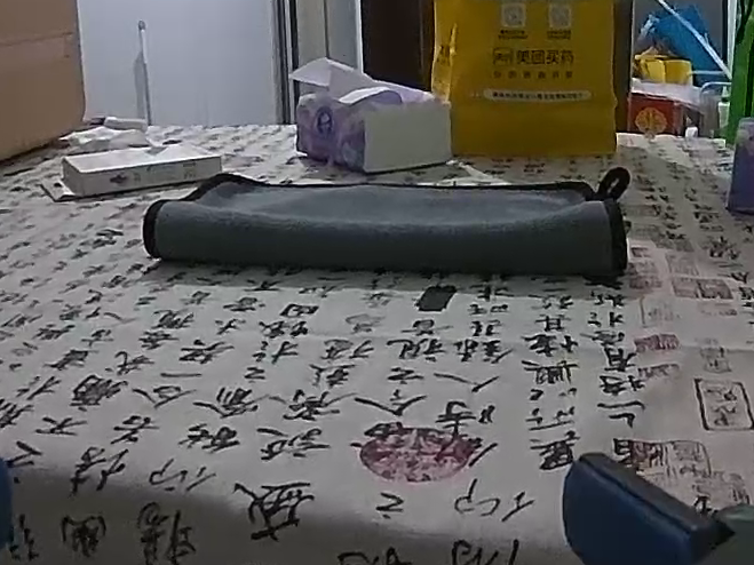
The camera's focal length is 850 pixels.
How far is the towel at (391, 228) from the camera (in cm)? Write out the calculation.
Actual span ≈ 29.0 cm
Opposite edges: (142, 234), (626, 224)
Span in the image = √((626 − 142)² + (234 − 224)²) = 484 px
Distance = focal length × actual span / span in the image = 850 × 29.0 / 484 = 50.9 cm
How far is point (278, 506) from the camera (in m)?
0.272
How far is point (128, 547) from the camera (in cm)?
28.6
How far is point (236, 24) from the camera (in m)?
3.497
